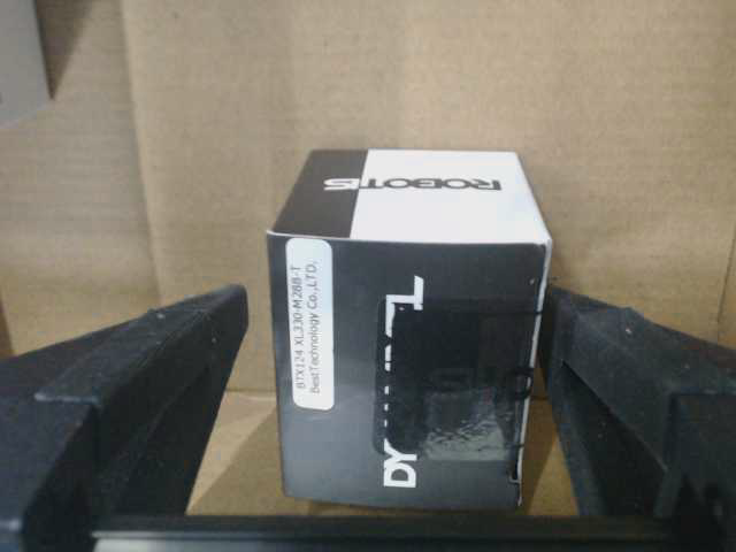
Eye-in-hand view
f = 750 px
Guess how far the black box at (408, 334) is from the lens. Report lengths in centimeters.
13.1 cm.

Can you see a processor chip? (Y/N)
N.

